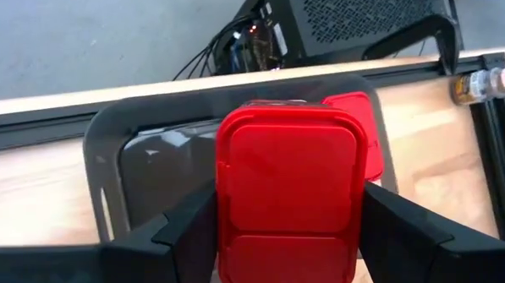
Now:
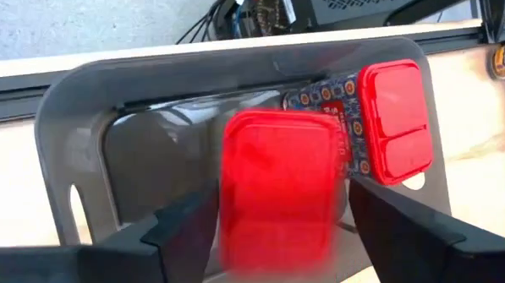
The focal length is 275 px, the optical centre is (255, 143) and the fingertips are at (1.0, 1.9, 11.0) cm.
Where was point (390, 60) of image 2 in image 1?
[345, 92]
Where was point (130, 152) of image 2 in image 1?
[141, 167]
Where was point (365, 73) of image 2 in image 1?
[323, 103]
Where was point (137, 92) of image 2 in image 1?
[150, 119]
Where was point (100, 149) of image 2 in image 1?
[117, 164]
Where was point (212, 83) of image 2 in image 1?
[208, 111]
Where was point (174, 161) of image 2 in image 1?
[176, 174]
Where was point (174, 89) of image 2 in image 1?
[178, 116]
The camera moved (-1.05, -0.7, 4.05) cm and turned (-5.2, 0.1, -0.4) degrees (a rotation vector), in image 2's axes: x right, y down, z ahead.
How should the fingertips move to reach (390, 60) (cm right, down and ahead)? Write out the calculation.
Match in image 1: (345, 92)
Lens distortion: small
With the camera's turn undone = (345, 92) rotated by (5.2, -0.1, 0.4) degrees = (347, 66)
Parallax in x = 347 - 390 = -43 px
Pixels from centre = 347 - 255 = 92 px
Depth = (focal length * move right - pixels from centre * move ahead) / parallax = (275 * (-1.05) - 92 * 4.05) / (-43) = (-288.75 - 372.6) / (-43) = -661.35 / (-43) = 15.4 cm
Right of the camera = (x - centre x) * depth / focal length = (390 - 255) * 15.4 / 275 = 7.6 cm
Down from the camera = (y - centre y) * depth / focal length = (60 - 143) * 15.4 / 275 = -4.6 cm
From the fingertips = (right, down, depth) - fingertips = (7.6, -4.6, 15.4) - (1.0, 1.9, 11.0) = (6.6, -6.5, 4.4) cm
Would the fingertips close on that exact spot? no
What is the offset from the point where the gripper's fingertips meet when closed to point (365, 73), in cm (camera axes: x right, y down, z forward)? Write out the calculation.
Match in image 1: (323, 103)
Lens distortion: small
With the camera's turn undone = (323, 103) rotated by (5.2, -0.1, 0.4) degrees = (324, 78)
Parallax in x = 324 - 365 = -41 px
Pixels from centre = 324 - 255 = 69 px
Depth = (focal length * move right - pixels from centre * move ahead) / parallax = (275 * (-1.05) - 69 * 4.05) / (-41) = (-288.75 - 279.45) / (-41) = -568.2 / (-41) = 13.9 cm
Right of the camera = (x - centre x) * depth / focal length = (365 - 255) * 13.9 / 275 = 5.6 cm
Down from the camera = (y - centre y) * depth / focal length = (73 - 143) * 13.9 / 275 = -3.5 cm
From the fingertips = (right, down, depth) - fingertips = (5.6, -3.5, 13.9) - (1.0, 1.9, 11.0) = (4.6, -5.4, 2.9) cm
Would the fingertips close on that exact spot? no
